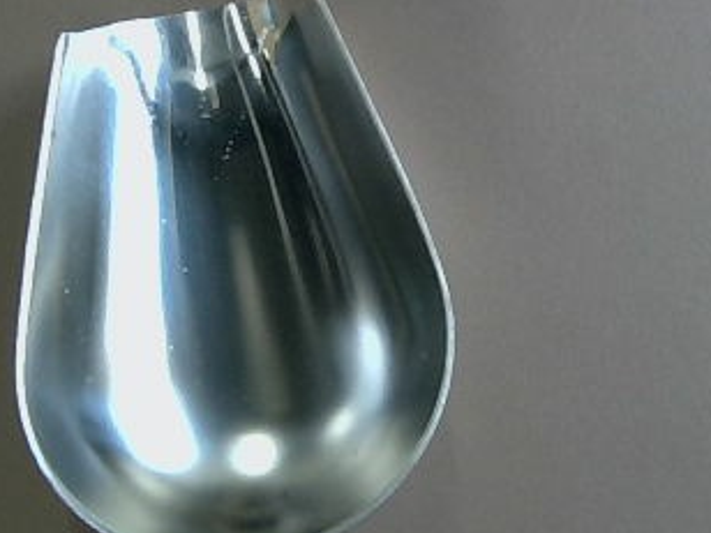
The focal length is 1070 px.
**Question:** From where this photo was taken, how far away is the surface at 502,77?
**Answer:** 28.6 centimeters

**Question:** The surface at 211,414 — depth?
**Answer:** 25.7 centimeters

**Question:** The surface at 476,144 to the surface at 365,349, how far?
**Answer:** 6.6 centimeters

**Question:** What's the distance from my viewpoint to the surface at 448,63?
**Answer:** 28.6 centimeters

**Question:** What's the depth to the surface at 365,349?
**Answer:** 25.5 centimeters

